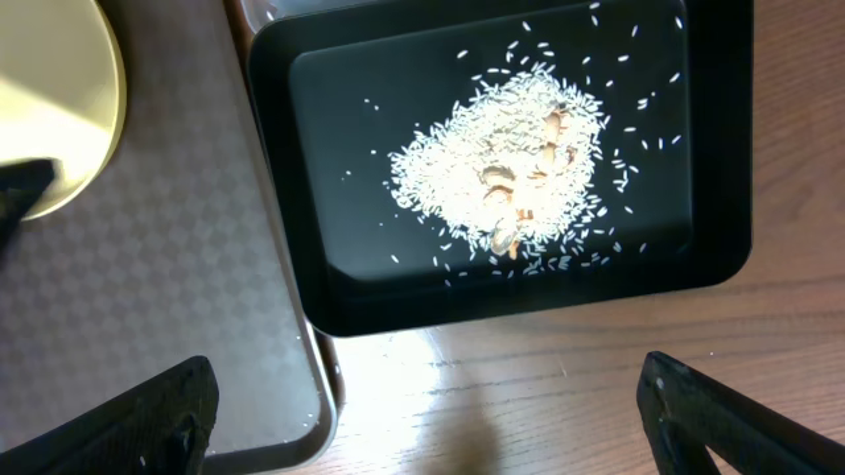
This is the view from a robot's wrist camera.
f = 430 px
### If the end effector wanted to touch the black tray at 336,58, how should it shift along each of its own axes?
2.1 inches to the left; 2.4 inches up; 8.6 inches forward

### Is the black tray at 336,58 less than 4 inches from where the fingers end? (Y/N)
N

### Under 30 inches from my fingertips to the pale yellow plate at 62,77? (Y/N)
Y

